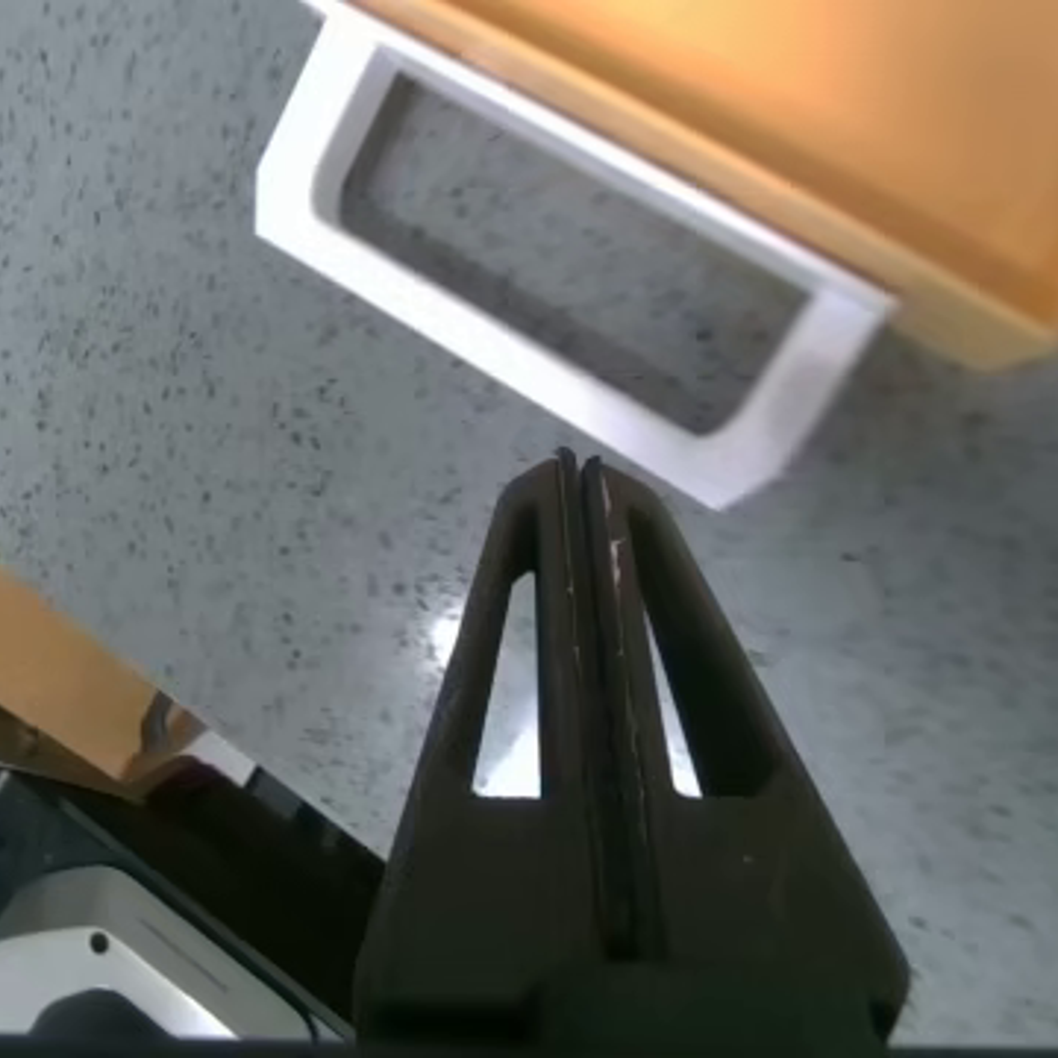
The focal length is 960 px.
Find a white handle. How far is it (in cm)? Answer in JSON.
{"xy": [721, 465], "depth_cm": 21.0}
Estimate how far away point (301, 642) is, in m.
0.275
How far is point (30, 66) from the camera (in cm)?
28.6
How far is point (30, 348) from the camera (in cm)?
29.2
